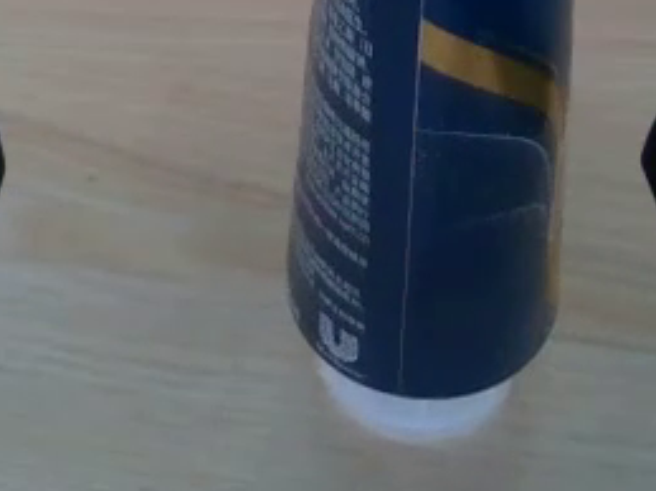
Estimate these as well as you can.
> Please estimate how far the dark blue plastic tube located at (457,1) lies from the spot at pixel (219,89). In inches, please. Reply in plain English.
roughly 7.4 inches
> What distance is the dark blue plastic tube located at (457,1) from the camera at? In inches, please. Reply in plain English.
The dark blue plastic tube located at (457,1) sits about 4.1 inches away.
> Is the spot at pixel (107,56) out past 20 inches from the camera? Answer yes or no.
No.
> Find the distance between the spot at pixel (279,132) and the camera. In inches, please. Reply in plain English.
Estimated at 10.4 inches.
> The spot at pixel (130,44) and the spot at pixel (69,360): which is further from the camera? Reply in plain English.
The spot at pixel (130,44) is more distant.
